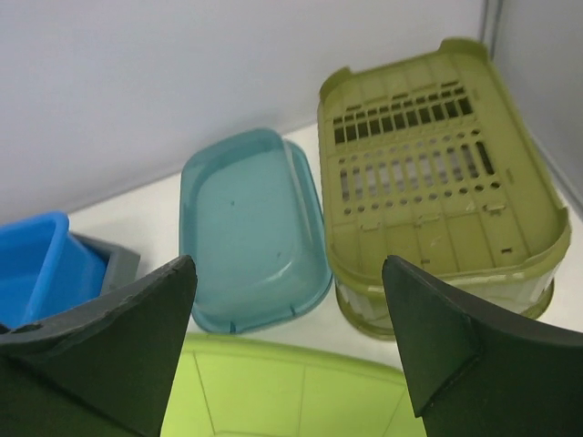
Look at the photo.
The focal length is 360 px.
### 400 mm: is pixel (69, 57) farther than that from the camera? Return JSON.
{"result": true}

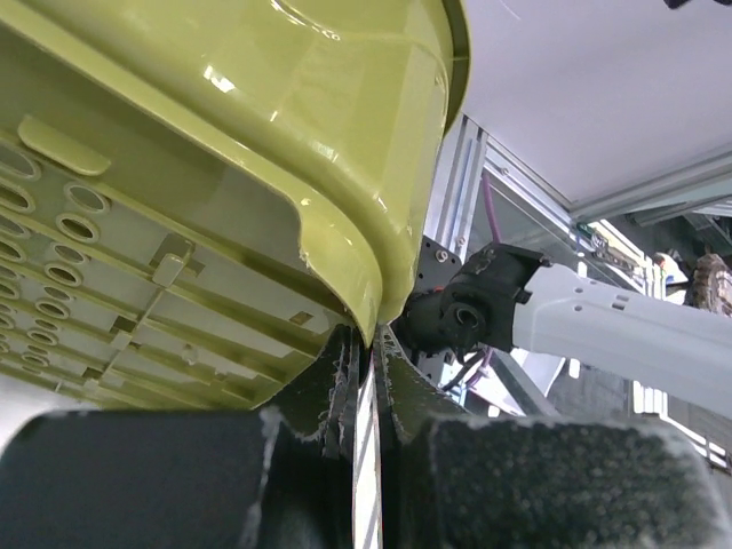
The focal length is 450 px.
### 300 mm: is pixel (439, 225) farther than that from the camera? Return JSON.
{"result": true}

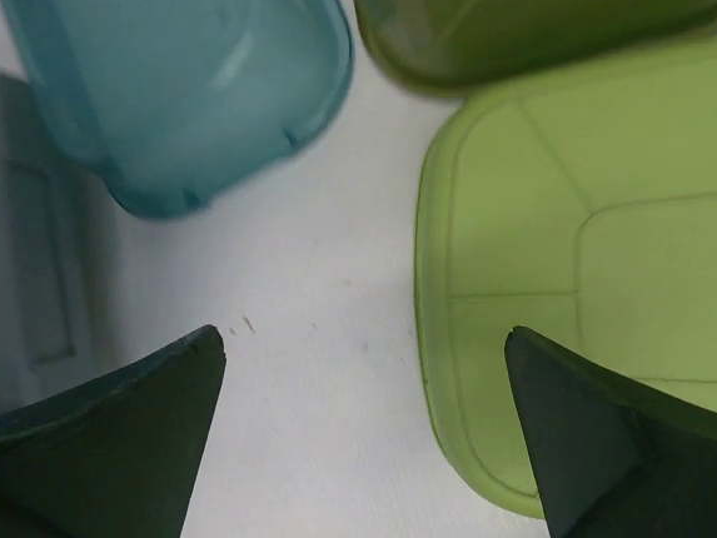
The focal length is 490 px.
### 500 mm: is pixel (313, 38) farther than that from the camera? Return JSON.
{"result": false}

